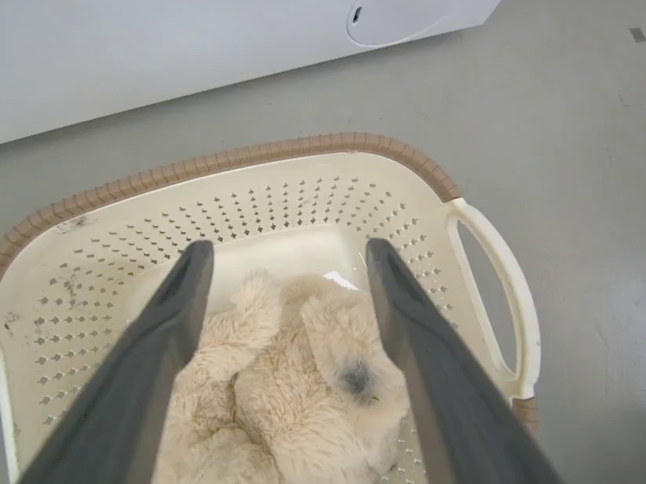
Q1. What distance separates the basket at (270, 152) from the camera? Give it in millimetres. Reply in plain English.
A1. The basket at (270, 152) appears at a camera distance of 241 mm.

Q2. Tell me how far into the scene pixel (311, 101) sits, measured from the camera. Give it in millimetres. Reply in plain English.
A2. The distance from the camera to pixel (311, 101) is 404 mm.

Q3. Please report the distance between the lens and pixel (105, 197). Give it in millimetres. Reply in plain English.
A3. Pixel (105, 197) lies at roughly 231 mm from the camera.

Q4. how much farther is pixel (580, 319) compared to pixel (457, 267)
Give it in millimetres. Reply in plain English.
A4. The offset in depth of pixel (580, 319) relative to pixel (457, 267) is 134 mm.

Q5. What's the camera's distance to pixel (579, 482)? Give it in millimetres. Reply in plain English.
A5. Pixel (579, 482) has a depth from the camera of 369 mm.

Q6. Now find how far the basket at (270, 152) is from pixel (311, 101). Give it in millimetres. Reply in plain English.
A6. distance from pixel (311, 101) to the basket at (270, 152) is roughly 189 mm

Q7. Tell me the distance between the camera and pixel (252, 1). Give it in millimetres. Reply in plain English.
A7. Pixel (252, 1) is at a depth of 283 mm.

